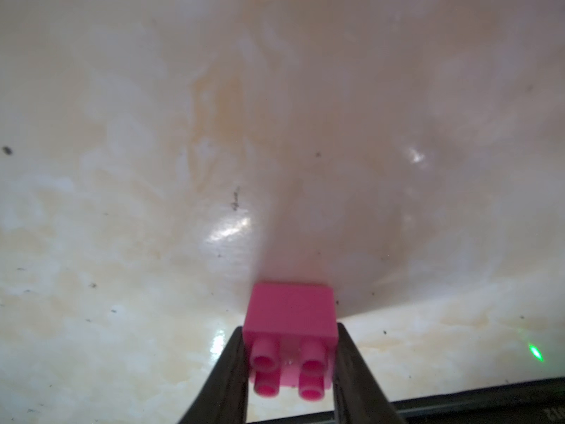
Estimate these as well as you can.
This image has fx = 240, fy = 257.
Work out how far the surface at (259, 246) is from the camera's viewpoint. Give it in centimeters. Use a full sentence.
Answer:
The surface at (259, 246) has a depth from the camera of 9 centimeters.
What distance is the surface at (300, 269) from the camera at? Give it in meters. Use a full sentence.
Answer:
The range from the camera to the surface at (300, 269) is 0.10 meters.
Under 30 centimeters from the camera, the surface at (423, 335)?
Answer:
Yes.
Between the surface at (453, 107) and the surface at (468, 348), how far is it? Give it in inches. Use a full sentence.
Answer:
Measured point to point, the surface at (468, 348) and the surface at (453, 107) are 4 inches apart.
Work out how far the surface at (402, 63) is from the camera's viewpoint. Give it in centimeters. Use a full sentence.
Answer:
The surface at (402, 63) appears at a camera distance of 6 centimeters.
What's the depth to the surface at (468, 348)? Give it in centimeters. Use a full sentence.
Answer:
Measured from the camera, the surface at (468, 348) is 11 centimeters away.
